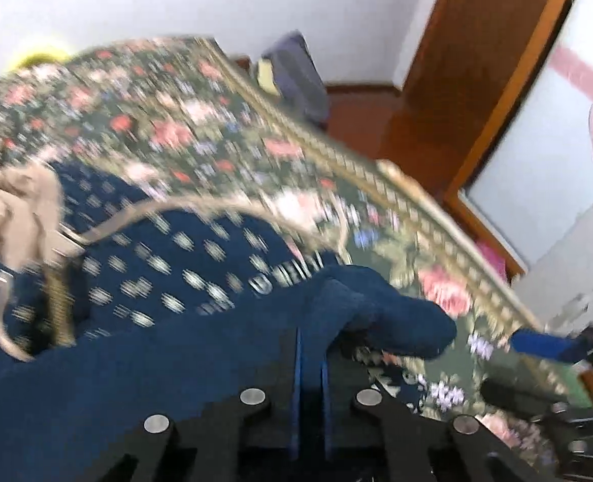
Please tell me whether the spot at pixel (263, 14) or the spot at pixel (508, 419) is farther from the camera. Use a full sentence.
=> Of the spot at pixel (263, 14) and the spot at pixel (508, 419), the one with the larger depth is the spot at pixel (263, 14).
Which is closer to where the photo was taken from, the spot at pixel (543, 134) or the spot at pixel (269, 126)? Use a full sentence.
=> Measured from the camera, the closer of the spot at pixel (543, 134) and the spot at pixel (269, 126) is the spot at pixel (269, 126).
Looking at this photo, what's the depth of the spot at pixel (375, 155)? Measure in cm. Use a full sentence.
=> The distance between the lens and the spot at pixel (375, 155) is 141.2 centimeters.
